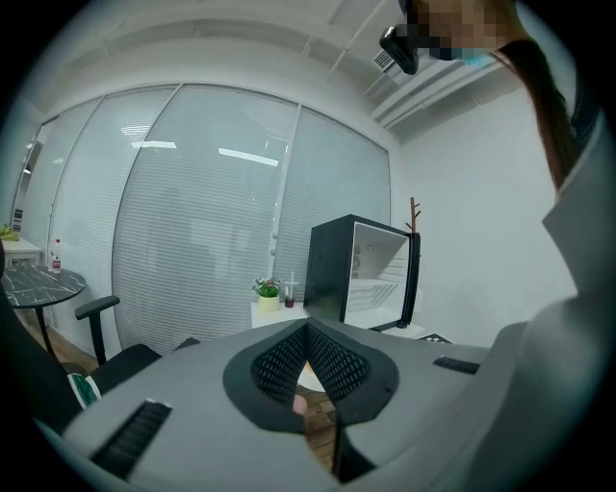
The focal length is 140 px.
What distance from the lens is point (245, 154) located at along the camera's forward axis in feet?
2.730

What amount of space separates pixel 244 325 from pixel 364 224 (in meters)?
0.885

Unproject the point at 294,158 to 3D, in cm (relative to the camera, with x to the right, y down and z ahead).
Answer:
(-9.8, -64.1, 96.4)

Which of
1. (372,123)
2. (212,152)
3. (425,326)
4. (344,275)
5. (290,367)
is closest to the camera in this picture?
(290,367)

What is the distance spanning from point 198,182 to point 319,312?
996 millimetres

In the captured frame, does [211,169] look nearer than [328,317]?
No

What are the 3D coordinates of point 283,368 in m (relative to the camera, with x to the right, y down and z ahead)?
(-0.015, 0.075, 0.072)

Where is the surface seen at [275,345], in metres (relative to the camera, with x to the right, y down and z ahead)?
(-0.017, 0.055, 0.070)

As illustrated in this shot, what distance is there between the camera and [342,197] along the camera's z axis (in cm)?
110.7

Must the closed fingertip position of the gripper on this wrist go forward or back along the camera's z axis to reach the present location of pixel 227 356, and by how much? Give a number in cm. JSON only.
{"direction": "back", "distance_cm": 5.6}

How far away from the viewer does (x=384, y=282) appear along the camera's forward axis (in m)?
0.697

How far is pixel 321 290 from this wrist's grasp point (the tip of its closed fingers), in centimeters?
52.7

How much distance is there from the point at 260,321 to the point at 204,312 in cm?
42.1

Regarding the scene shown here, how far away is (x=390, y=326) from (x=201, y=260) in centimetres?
105.9

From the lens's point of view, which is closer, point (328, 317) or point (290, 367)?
point (290, 367)

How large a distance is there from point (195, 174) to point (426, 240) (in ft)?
6.270

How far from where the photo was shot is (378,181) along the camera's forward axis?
1.293 meters

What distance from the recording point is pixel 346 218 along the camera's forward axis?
520 millimetres

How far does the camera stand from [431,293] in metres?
1.016

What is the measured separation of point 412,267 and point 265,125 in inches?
52.58

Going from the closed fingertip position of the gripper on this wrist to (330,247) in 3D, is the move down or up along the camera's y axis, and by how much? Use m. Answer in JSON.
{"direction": "up", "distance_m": 0.045}

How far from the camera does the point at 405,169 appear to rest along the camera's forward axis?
4.663 ft

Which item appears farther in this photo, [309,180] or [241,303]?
[309,180]

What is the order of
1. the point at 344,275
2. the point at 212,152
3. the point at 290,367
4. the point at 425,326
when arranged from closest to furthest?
the point at 290,367 → the point at 344,275 → the point at 212,152 → the point at 425,326

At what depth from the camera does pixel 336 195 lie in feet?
3.563

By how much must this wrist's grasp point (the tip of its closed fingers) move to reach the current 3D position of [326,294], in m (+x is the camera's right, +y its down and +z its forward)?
(0.071, 0.148, 0.464)

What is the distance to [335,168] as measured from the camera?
1.097 meters
